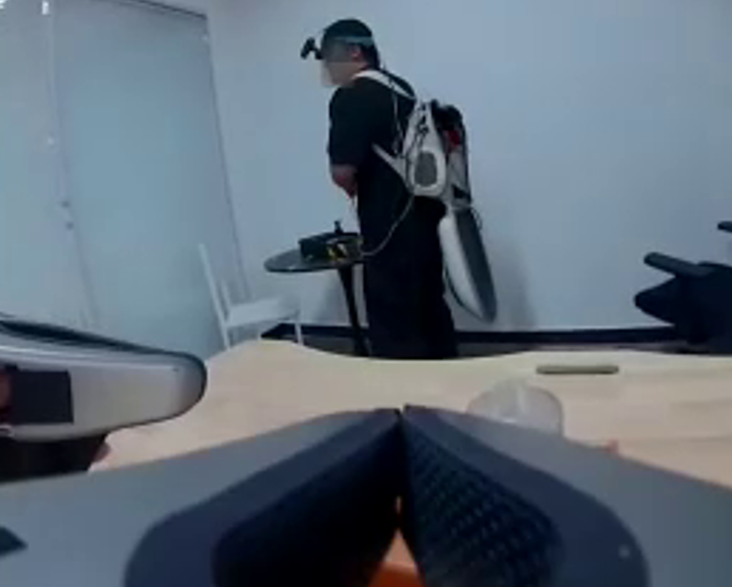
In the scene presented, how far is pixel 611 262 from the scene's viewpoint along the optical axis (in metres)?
1.85

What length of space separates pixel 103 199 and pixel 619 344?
2699mm

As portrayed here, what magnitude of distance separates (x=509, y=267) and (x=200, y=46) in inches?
92.60

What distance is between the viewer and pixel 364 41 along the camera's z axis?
4.399 feet

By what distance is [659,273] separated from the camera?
5.718 ft

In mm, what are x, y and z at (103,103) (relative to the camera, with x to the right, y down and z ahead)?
(-1430, -949, 1964)

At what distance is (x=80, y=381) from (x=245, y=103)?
2823 millimetres

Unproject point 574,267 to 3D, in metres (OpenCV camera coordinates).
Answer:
(1.006, -0.097, 1.949)

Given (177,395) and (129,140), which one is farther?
(129,140)

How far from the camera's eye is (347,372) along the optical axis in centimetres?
73.7

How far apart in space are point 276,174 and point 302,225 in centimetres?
36.6

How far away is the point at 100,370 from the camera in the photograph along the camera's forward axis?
0.15m

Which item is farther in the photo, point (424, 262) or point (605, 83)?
point (605, 83)

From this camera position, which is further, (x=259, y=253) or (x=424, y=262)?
(x=259, y=253)

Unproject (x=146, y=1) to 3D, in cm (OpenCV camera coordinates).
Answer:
(-134.9, -164.8, 201.5)

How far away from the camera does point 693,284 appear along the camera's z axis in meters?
1.16

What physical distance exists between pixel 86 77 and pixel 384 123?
1730 millimetres

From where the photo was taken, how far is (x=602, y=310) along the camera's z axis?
1.94 m

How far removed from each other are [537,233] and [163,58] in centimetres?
237.1

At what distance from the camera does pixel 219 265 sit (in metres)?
2.71

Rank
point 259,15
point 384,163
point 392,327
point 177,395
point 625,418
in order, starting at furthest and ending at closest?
1. point 259,15
2. point 392,327
3. point 384,163
4. point 625,418
5. point 177,395

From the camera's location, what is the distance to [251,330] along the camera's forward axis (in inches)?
104.23

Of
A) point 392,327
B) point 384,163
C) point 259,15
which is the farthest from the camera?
point 259,15
